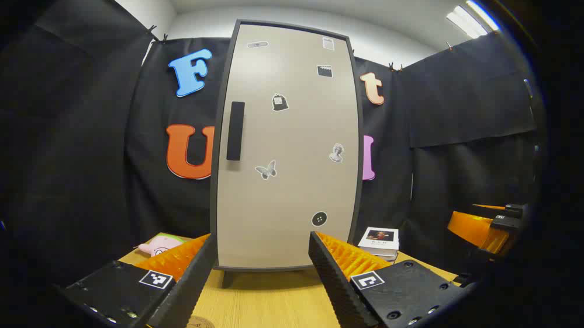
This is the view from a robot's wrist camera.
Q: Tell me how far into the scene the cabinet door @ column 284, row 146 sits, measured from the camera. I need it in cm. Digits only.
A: 44.0
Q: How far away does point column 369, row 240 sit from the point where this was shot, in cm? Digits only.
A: 64.0
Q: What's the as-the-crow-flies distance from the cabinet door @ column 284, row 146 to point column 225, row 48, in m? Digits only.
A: 0.922
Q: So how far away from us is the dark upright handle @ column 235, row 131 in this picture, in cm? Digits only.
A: 40.8
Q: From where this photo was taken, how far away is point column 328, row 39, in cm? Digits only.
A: 46.6
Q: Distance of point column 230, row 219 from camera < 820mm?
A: Yes
